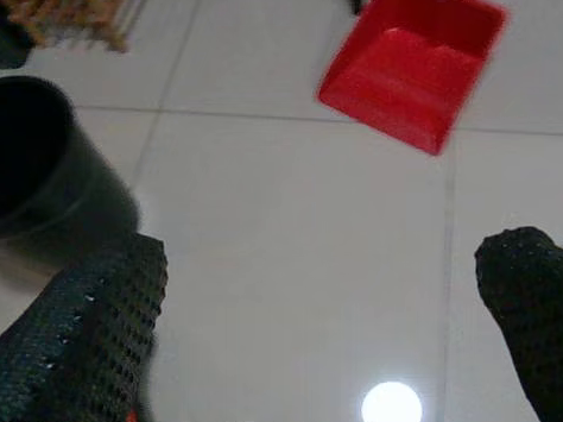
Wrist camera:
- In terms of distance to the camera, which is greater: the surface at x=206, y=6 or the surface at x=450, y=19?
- the surface at x=206, y=6
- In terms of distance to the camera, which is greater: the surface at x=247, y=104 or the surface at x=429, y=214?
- the surface at x=247, y=104
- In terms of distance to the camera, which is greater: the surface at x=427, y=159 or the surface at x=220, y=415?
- the surface at x=427, y=159
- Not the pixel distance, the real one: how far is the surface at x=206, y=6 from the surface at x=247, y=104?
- 30.4 centimeters
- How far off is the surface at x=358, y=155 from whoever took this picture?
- 83.5 centimeters
